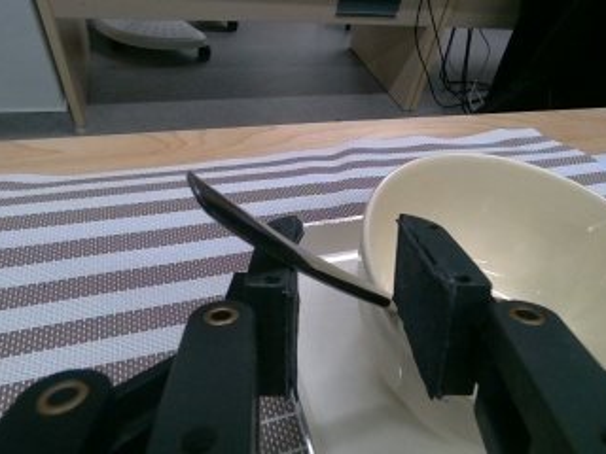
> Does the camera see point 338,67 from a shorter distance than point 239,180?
Nope.
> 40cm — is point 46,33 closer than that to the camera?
Nope.
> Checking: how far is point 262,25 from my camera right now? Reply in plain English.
197cm, roughly.
